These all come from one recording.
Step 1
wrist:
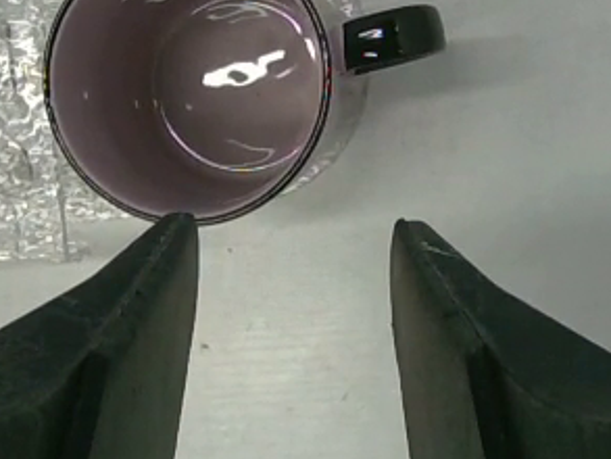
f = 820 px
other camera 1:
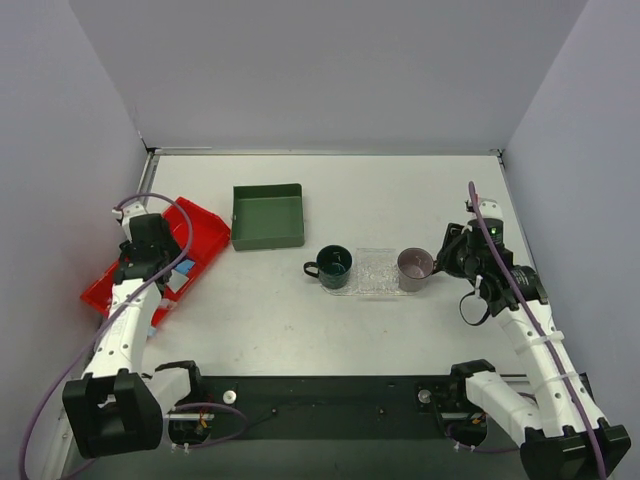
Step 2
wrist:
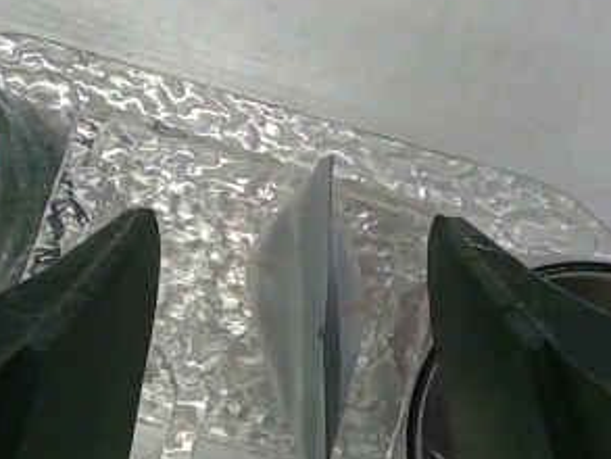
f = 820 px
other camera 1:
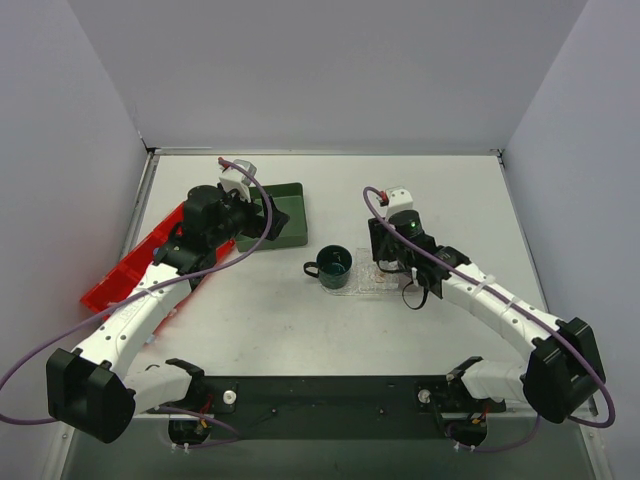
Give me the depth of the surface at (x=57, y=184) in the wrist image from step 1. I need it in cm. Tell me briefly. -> It's about 34.1 cm away.
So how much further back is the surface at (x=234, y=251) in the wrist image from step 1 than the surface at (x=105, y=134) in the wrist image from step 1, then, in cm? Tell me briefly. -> Roughly 6.8 cm.
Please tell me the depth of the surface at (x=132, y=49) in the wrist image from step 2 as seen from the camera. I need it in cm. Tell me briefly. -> Roughly 29.0 cm.
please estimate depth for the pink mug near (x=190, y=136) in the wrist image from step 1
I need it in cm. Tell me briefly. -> Approximately 31.7 cm.
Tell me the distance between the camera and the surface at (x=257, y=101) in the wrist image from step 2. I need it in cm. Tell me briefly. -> It's 29.1 cm away.
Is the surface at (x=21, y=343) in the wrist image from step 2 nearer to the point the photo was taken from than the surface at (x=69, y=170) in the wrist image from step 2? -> Yes.
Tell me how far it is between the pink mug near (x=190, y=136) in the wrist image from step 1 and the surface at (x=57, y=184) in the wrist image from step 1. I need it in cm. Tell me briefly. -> Best guess: 6.6 cm.
